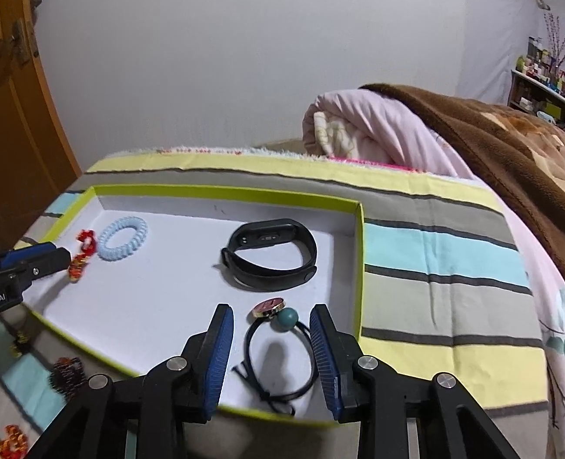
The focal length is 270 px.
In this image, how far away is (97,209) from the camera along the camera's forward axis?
25.0 centimetres

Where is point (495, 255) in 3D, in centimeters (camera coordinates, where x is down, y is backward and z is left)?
(1.9, -18.4, -19.1)

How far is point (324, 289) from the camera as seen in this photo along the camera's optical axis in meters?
0.17

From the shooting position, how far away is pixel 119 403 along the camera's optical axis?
56mm

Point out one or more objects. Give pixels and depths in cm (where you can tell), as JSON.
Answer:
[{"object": "black wristband", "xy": [272, 253], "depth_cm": 20.0}, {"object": "light blue spiral hair tie", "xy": [122, 238]}]

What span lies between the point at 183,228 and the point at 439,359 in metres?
0.22

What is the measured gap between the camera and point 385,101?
1.515 feet

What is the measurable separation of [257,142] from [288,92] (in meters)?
0.29

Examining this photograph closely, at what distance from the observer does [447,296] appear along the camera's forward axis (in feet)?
0.53

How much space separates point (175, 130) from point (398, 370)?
4.089ft

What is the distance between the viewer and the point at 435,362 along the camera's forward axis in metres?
0.13

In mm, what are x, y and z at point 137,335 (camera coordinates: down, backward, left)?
(71, -151, 97)

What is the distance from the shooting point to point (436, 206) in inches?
9.11

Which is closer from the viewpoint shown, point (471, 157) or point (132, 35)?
point (471, 157)

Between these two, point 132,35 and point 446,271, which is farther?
point 132,35

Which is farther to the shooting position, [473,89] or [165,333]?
[473,89]

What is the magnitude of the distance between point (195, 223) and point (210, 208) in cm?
2.0

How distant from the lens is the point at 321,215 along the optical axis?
8.03 inches
